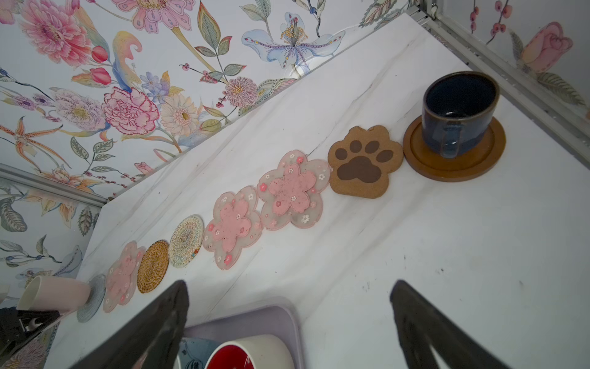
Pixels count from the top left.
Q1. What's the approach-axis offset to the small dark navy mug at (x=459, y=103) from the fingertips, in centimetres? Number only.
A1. 19.8

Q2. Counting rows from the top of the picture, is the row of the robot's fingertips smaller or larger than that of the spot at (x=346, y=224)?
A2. larger

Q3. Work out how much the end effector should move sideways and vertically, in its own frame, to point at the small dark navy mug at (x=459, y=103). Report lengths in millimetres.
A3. 214 right, 47 up

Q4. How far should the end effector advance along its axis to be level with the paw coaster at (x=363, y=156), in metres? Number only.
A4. 0.247

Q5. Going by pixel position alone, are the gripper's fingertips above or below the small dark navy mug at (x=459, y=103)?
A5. below

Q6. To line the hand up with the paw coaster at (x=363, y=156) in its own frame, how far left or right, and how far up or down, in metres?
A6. 0.127 right, 0.039 down

